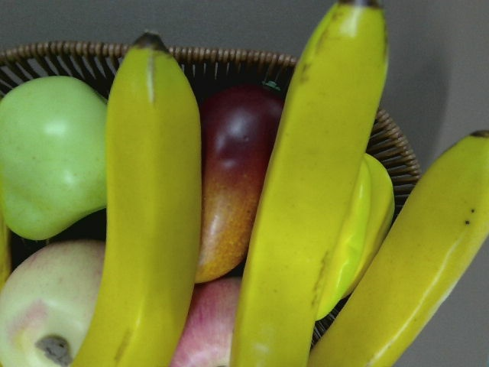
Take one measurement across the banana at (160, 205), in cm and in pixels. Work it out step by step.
Actual size ≈ 4.0 cm
Opposite edges: (108, 199), (200, 211)
Size in pixels = √((200 − 108)² + (211 − 199)²) = 93 px
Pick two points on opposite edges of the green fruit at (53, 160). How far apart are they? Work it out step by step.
Actual size ≈ 8.1 cm
Opposite edges: (53, 76), (53, 235)
Size in pixels = 235 − 76 = 159 px
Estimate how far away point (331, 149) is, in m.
0.14
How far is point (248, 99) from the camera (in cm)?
17.7
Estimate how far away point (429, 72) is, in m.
0.23
